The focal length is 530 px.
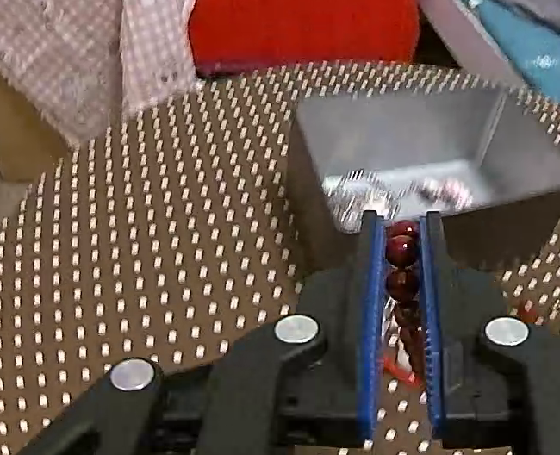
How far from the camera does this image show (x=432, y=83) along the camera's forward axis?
41.7 centimetres

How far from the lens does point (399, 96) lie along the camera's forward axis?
0.293 m

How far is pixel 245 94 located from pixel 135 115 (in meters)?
0.086

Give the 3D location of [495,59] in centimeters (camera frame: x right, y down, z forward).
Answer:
(48.4, -37.1, 108.7)

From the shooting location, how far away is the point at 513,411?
0.067 m

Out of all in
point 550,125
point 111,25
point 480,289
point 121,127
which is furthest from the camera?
point 111,25

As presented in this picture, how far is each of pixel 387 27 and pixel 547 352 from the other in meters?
1.523

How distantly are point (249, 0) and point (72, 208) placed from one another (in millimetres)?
1179

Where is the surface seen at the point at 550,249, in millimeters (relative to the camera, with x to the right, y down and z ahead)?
(167, 20, 306)

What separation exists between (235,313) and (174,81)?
77.3 centimetres

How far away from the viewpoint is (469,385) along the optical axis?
7.2 cm

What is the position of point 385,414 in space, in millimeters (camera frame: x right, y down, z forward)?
(45, 90, 239)

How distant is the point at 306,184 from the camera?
0.272 metres

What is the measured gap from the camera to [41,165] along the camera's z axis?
3.897 ft

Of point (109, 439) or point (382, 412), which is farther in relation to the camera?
point (382, 412)

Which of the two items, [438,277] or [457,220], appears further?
[457,220]

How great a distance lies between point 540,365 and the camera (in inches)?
2.69

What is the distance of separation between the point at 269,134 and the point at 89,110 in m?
0.786

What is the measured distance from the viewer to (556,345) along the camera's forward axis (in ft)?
0.234

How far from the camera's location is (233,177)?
0.336 meters

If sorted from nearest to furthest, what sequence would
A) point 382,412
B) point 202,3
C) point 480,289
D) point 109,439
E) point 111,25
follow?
point 109,439 < point 480,289 < point 382,412 < point 111,25 < point 202,3

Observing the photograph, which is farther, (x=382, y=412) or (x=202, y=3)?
(x=202, y=3)

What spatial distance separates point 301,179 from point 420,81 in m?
0.197
